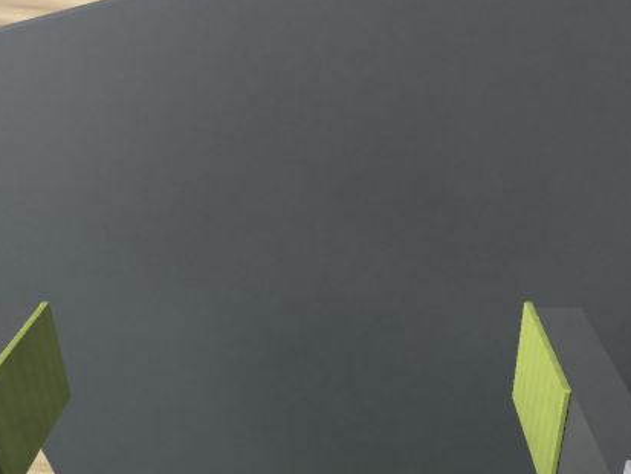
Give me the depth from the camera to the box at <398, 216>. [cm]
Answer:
12.4 centimetres
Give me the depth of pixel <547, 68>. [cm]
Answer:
11.2 centimetres
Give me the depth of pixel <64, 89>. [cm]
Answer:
11.9 centimetres
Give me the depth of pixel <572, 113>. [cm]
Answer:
11.5 centimetres
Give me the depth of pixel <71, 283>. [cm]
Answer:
13.4 centimetres
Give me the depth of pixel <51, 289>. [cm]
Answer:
13.5 centimetres
